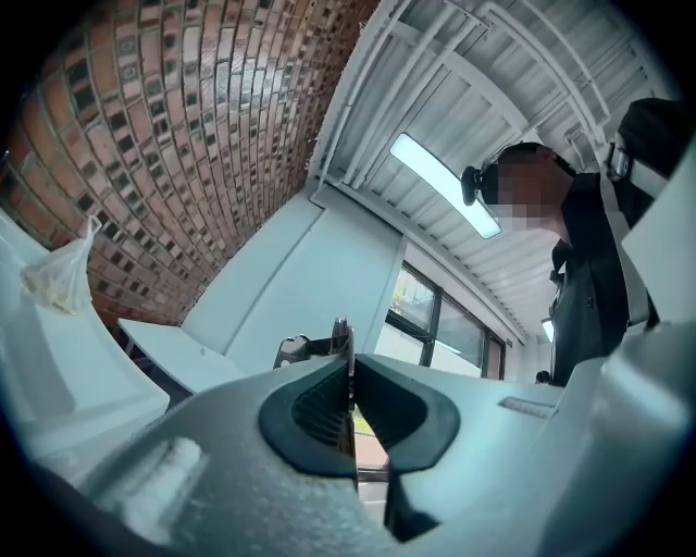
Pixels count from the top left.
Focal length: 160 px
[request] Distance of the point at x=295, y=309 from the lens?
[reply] about 1160 mm
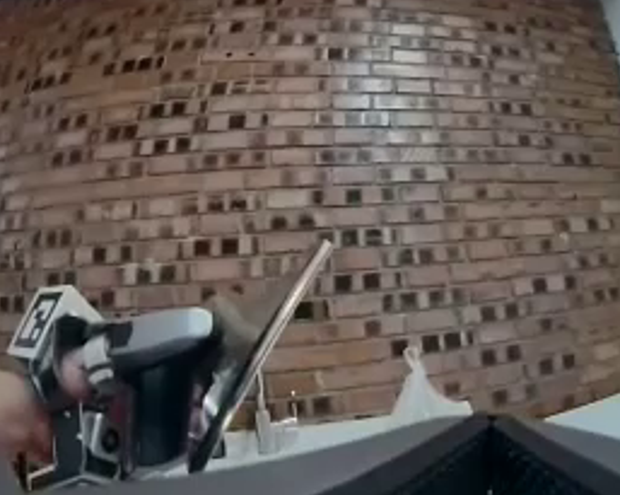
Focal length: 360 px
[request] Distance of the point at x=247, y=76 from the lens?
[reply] about 1128 mm
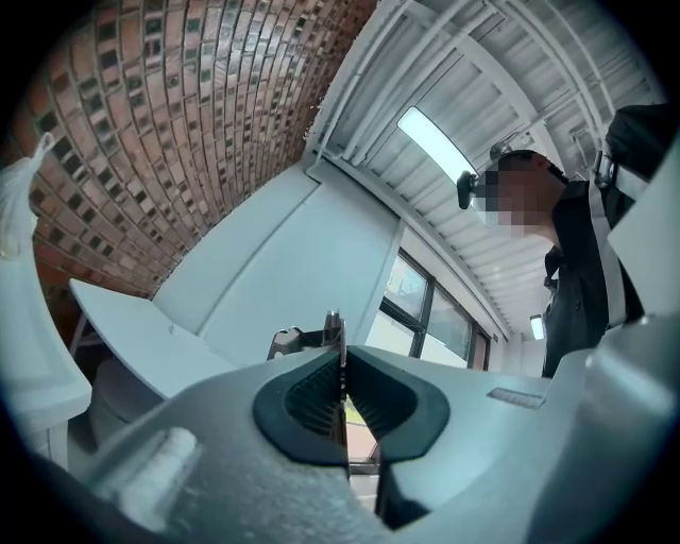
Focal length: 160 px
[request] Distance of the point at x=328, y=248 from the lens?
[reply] about 1251 mm
